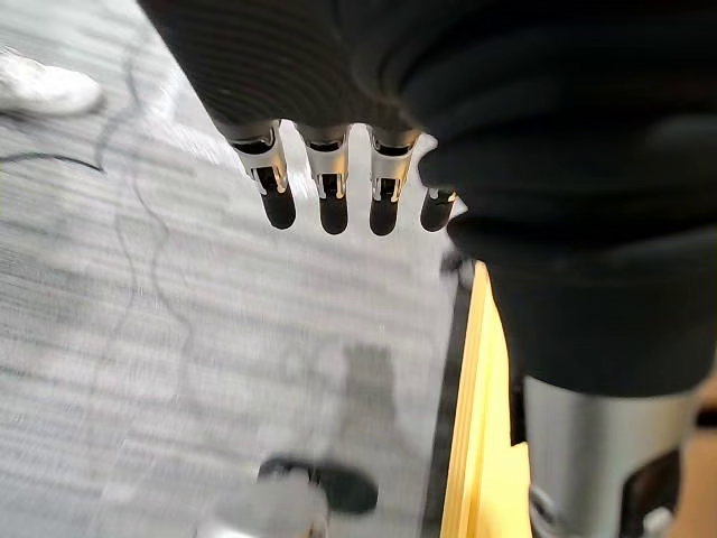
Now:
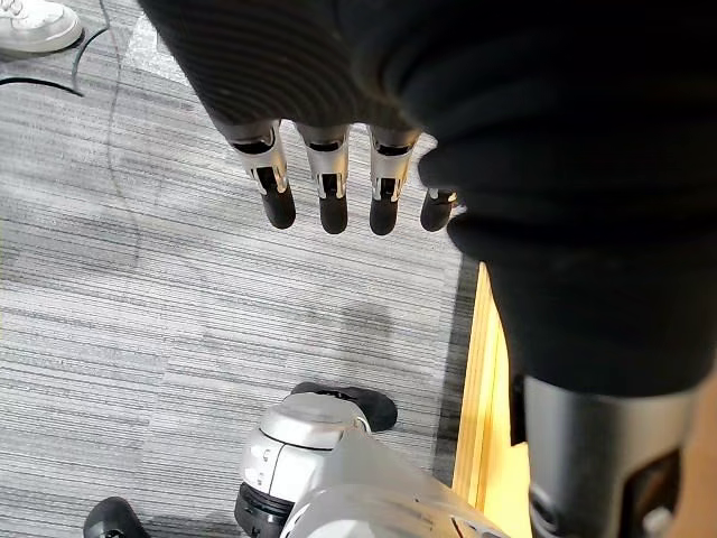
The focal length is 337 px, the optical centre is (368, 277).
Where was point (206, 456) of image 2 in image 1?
[159, 537]
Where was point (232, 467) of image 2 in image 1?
out of view
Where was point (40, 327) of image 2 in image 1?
[3, 381]
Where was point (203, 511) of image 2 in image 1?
out of view
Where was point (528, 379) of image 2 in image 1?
on the gripper
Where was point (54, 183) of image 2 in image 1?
[45, 235]
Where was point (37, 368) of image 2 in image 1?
out of view
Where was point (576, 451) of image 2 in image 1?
on the gripper
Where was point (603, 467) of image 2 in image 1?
on the gripper
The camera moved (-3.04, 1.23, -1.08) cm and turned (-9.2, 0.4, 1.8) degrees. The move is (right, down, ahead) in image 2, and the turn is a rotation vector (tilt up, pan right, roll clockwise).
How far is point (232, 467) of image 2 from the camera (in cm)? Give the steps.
Match in image 1: out of view, so can't triangulate
Depth ≈ 51.9 cm
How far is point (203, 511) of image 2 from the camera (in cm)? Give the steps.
Match in image 1: out of view, so can't triangulate
Depth ≈ 50.6 cm
